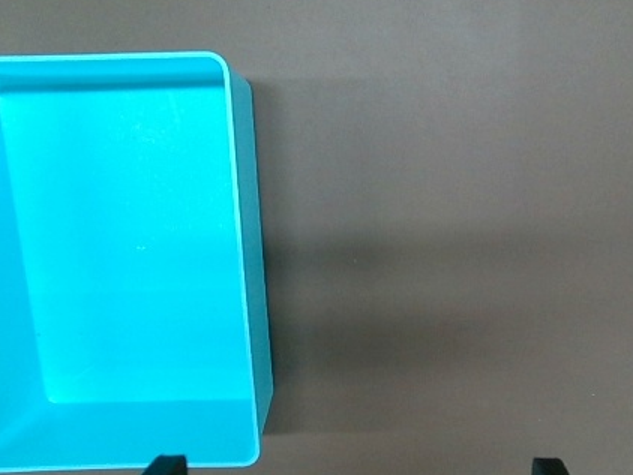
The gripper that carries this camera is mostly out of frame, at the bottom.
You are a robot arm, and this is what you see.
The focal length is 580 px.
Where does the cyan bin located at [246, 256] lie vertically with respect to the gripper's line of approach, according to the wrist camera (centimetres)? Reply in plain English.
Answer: In the wrist camera image, the vertical offset of the cyan bin located at [246, 256] from the gripper's pointing line is 3.0 centimeters up.
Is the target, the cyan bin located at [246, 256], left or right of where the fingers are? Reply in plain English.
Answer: The side of the gripper that the cyan bin located at [246, 256] is on is the left.
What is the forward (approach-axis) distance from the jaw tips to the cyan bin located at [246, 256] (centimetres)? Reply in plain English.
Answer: The cyan bin located at [246, 256] lies ahead of the gripper tips, along the gripper axis, by 28.5 centimeters.
